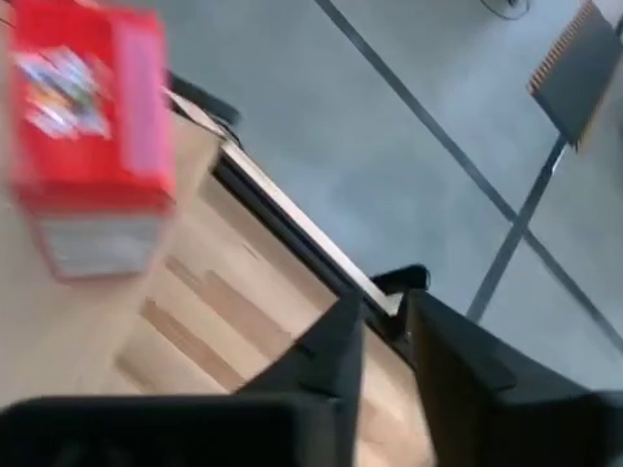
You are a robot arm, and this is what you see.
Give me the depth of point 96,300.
0.23 m, roughly.
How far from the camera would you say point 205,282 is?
Approximately 0.40 m.
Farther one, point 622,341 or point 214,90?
Looks like point 622,341.
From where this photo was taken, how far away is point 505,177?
Estimated at 1.95 m.
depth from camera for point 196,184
Looks like 0.27 m.
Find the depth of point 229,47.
It's about 1.52 m away.
